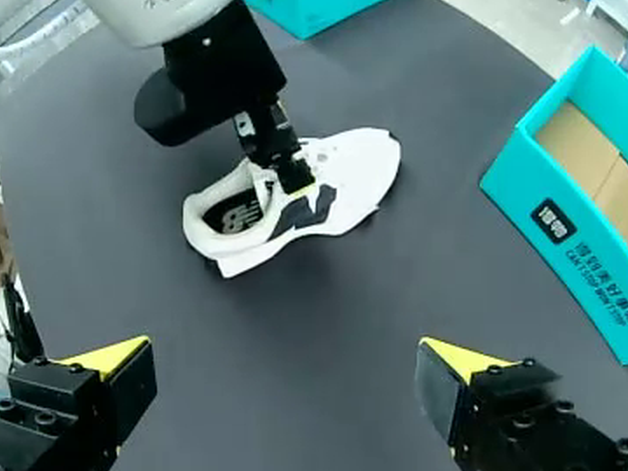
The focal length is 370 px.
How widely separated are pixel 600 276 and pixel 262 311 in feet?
1.410

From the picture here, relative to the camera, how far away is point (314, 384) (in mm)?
409

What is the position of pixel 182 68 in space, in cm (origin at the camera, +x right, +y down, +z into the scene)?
(-8.1, -10.3, 20.0)

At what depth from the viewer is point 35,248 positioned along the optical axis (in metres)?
0.494

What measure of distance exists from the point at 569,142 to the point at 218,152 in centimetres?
57.3

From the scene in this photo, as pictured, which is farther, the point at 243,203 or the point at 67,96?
the point at 67,96

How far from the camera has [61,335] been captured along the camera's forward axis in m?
0.441

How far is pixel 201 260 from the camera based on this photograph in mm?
470

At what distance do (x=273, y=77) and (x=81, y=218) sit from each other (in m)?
0.450

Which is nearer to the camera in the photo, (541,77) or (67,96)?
(541,77)

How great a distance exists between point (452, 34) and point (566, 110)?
259 mm

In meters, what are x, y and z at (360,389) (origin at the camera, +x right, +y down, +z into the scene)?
(0.056, 0.182, 0.404)

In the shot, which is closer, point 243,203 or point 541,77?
point 243,203

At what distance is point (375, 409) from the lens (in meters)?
0.394

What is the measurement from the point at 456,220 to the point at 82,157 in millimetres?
618

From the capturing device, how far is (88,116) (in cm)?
58.4

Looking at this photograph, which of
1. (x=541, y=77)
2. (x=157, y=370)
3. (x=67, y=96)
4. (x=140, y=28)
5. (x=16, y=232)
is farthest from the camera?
(x=67, y=96)

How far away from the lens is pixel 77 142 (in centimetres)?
56.3

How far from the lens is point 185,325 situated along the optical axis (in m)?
0.441

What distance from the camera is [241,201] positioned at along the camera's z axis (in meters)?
0.446

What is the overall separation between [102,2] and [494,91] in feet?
1.947

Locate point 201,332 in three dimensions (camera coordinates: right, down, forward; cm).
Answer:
(-14.0, 12.4, 43.8)

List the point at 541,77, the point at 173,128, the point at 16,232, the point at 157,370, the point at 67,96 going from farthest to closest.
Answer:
the point at 67,96
the point at 541,77
the point at 16,232
the point at 157,370
the point at 173,128
